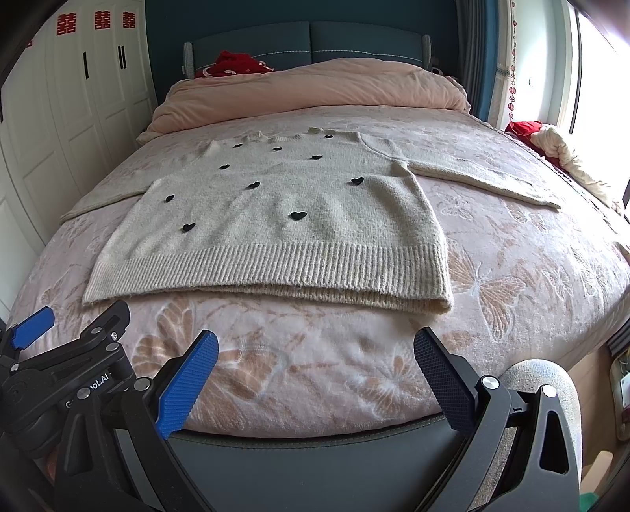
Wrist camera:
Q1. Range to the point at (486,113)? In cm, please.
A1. Approximately 129.4 centimeters

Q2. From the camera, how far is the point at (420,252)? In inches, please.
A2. Approximately 9.0 inches

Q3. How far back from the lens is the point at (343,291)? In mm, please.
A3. Approximately 216 millimeters

